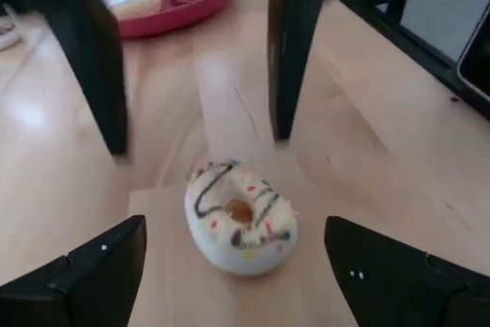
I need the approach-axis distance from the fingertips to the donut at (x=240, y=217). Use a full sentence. Moving straight along its axis, the tool tip reaches the level of the donut at (x=240, y=217) after 0.8 cm.
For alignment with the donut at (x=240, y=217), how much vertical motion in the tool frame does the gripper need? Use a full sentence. Aligning the fingers with the donut at (x=240, y=217), as seen in the wrist camera, takes a vertical move of 0.2 cm up.
